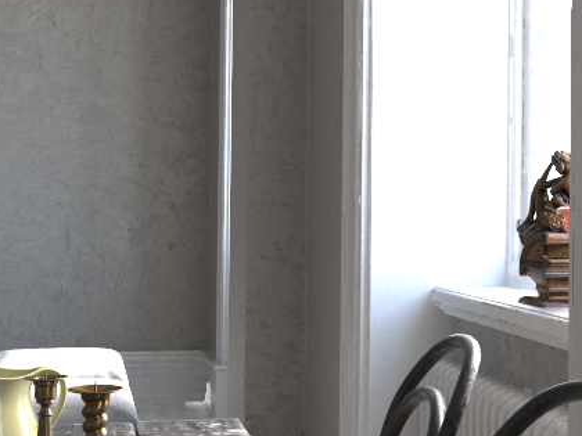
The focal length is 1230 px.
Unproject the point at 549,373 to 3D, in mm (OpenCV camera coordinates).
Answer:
(529, 318, 2486)

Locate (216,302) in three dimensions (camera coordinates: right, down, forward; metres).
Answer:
(-0.37, 0.43, 6.36)

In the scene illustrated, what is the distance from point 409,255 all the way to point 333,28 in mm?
843

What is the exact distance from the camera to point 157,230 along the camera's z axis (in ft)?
22.9

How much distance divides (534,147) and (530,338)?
73cm

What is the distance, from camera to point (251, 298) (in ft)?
13.1

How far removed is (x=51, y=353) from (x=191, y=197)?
1899 millimetres

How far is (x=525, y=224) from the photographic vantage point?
263cm

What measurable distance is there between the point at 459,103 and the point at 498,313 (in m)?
0.72

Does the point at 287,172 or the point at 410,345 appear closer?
the point at 410,345

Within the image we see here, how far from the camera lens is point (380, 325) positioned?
313 centimetres

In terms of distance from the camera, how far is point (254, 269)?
3.99m

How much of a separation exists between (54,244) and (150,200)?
0.57 m

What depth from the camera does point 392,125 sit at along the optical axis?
313 cm

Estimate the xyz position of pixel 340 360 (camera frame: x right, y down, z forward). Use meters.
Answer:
(0.13, 0.38, 3.32)

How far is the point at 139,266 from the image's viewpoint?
696 cm

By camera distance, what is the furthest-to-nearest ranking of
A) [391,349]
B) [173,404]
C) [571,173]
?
[173,404] > [391,349] > [571,173]

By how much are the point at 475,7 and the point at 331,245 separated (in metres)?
0.86

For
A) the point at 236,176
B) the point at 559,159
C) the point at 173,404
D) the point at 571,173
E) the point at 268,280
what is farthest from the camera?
the point at 173,404

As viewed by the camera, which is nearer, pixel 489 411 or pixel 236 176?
pixel 489 411

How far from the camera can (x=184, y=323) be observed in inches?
276

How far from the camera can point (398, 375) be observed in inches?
123

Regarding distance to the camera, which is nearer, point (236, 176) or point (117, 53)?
point (236, 176)
